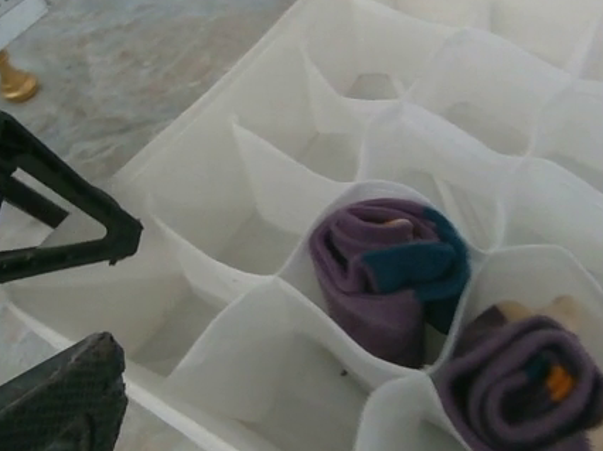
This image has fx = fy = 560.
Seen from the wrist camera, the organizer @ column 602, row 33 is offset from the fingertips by 5.4 inches right.
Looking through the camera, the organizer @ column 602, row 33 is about 14.0 inches away.
